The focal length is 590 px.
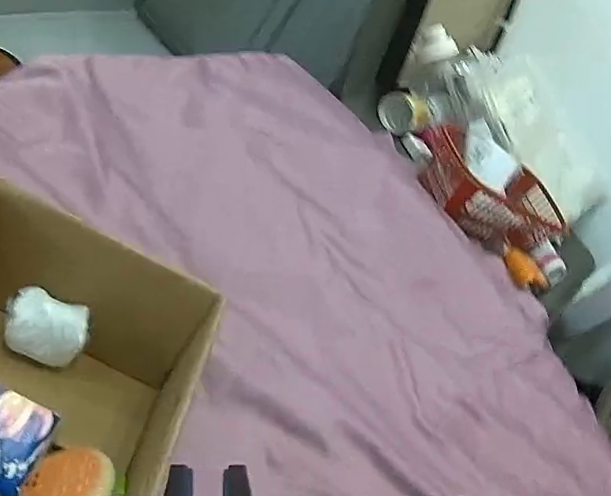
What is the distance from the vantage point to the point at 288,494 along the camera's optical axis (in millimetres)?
323

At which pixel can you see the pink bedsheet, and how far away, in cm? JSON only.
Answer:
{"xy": [338, 256], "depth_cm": 50.8}

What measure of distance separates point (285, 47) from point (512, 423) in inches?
42.21

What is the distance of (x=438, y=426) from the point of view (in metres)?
0.430

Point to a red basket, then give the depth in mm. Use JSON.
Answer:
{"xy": [488, 197], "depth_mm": 651}

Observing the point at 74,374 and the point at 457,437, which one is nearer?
the point at 74,374

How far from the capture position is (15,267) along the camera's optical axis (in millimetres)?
292

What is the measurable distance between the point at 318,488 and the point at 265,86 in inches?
17.64

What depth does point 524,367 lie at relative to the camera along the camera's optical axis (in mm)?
550

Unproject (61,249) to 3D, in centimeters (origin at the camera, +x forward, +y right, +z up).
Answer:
(28.3, -12.5, 0.1)

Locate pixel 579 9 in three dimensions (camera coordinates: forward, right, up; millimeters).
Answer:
(915, 505, 442)

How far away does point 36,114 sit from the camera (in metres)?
0.427

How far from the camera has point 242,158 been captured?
1.706 ft

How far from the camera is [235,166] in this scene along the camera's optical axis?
51.0 centimetres

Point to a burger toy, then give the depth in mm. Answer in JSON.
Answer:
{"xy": [68, 480], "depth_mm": 225}

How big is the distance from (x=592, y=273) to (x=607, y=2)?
0.485 m

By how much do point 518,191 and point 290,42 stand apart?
724 mm

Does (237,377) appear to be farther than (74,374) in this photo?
Yes

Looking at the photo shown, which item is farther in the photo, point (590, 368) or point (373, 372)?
point (590, 368)

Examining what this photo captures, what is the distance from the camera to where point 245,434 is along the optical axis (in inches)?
13.39
